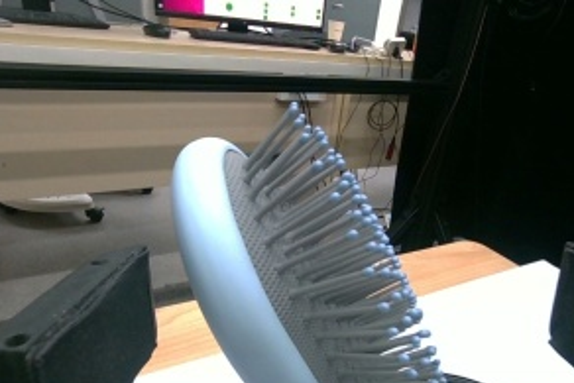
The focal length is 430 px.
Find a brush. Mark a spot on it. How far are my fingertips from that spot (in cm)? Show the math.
Where the fingertips would meet: pixel (344, 264), depth ≈ 11.4 cm
Brush: pixel (305, 295), depth ≈ 7.1 cm
Forward = object depth − fingertip depth = 7.1 − 11.4 = -4.3 cm
Right of the fingertips ≈ -1.0 cm
Down from the fingertips ≈ 0.3 cm
Straight-line distance = √(forward² + right² + down²) = √((-4.3)² + (-1.0)² + 0.3²) = 4.4 cm
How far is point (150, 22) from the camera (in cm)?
134.2
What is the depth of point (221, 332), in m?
0.08
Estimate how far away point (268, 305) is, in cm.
7.7
